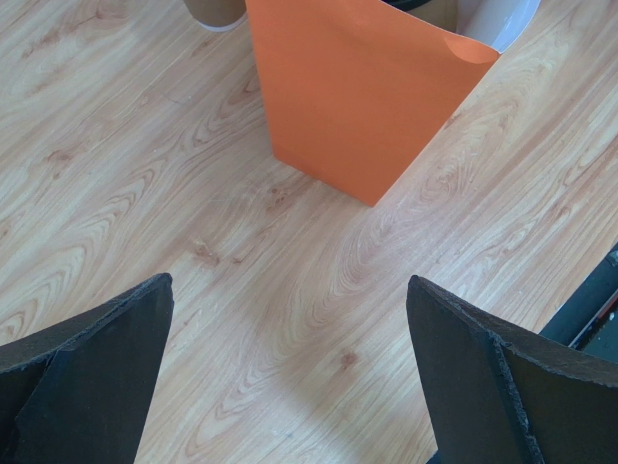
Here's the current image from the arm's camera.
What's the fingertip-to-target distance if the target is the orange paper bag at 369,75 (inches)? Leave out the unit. 4.4
